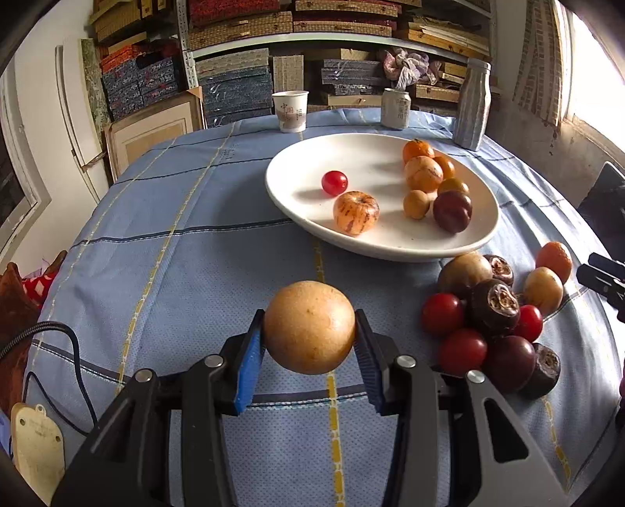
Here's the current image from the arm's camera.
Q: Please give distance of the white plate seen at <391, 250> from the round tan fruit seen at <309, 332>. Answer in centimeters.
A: 8.4 centimeters.
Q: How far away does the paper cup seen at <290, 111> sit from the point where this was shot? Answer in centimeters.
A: 40.5 centimeters.
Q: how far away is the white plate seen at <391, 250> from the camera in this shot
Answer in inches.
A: 5.9 inches.
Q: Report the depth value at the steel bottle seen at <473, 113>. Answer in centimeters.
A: 34.3 centimeters.
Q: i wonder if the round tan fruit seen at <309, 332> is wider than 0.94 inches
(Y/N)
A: Y.
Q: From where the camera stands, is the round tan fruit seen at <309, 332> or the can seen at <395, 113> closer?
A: The round tan fruit.
